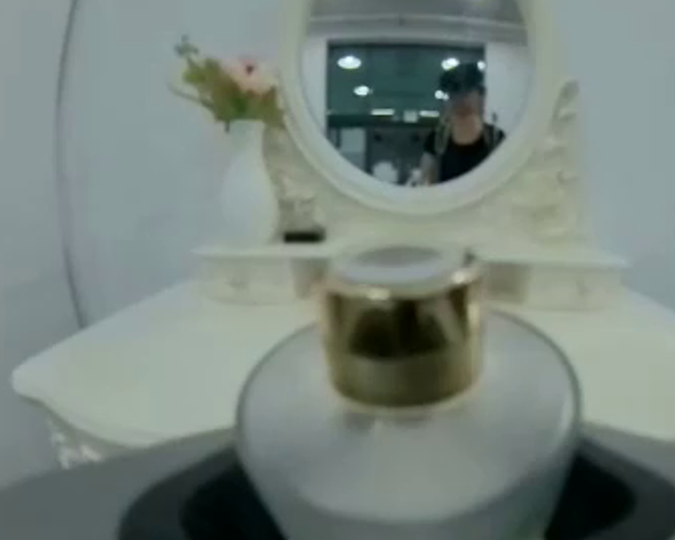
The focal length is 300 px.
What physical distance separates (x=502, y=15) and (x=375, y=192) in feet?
1.464

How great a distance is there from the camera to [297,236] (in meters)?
0.527

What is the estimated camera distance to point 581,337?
31.6cm

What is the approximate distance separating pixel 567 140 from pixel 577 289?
0.283 metres

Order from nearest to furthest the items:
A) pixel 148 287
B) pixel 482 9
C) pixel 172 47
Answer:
pixel 482 9 → pixel 172 47 → pixel 148 287

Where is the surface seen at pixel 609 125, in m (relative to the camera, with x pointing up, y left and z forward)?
(0.303, -0.536, 0.425)

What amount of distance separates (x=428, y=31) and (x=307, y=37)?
233mm

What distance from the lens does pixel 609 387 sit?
8.47 inches

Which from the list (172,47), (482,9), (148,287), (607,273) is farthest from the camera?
(148,287)

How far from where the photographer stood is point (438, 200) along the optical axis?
1.671ft

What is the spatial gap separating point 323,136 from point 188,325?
0.392 m

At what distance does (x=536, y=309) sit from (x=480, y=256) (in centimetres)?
13.4

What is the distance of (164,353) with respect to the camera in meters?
0.365

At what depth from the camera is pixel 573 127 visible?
42.2cm

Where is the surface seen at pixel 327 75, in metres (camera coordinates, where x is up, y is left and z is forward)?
(0.372, 0.033, 0.533)

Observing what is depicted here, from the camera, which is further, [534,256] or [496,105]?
[496,105]

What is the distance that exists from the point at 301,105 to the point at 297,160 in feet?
0.331

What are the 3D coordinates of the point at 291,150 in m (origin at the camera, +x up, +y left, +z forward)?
(0.219, 0.090, 0.548)

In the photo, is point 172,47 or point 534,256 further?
point 172,47

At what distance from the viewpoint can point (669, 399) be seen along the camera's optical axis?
0.560ft

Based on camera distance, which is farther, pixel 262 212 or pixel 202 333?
pixel 262 212

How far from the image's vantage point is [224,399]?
0.923ft

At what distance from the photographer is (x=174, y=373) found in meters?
0.325
